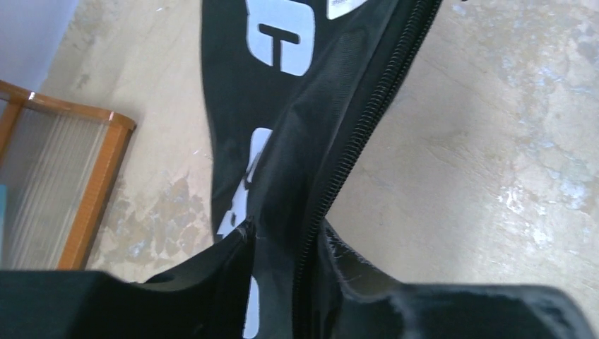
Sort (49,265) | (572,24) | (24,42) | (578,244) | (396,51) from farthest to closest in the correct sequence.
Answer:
(24,42) → (49,265) → (572,24) → (578,244) → (396,51)

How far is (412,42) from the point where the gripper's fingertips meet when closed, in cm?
9.4

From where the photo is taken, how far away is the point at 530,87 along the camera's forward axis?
264 millimetres

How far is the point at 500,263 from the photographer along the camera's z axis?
0.242 meters

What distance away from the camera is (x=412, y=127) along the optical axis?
0.280 meters

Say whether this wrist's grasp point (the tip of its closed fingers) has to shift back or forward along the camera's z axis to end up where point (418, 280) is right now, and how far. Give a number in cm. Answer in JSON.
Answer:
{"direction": "forward", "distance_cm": 10.5}

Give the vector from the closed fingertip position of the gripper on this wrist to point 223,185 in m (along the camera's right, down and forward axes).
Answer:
(-0.073, -0.012, 0.156)

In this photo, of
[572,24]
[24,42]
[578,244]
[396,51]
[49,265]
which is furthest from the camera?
[24,42]

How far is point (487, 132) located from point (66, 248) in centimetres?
43.0

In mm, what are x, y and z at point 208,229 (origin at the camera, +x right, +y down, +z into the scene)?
(-97, 58, 305)

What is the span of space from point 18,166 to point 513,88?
548 mm

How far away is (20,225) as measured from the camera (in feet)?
1.154

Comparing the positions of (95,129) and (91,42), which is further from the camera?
(91,42)

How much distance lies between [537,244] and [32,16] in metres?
0.617

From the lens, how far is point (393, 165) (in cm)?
27.7

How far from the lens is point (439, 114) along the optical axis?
27.7 centimetres

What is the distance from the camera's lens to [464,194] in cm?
25.8

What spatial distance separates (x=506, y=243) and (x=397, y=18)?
0.226 meters

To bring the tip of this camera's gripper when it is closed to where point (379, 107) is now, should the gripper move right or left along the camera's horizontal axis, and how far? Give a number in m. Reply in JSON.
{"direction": "right", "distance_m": 0.034}

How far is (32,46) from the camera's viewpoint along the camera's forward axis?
0.399m

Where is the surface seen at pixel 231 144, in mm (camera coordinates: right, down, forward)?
(-70, -27, 293)

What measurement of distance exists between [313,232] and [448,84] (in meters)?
0.234

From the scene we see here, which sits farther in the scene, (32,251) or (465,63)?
(32,251)

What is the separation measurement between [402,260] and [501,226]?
8.5 cm

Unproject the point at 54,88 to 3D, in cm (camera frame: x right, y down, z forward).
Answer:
(-33.1, -11.1, 39.7)

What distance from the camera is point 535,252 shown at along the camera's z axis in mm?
238

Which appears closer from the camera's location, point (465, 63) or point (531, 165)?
point (531, 165)
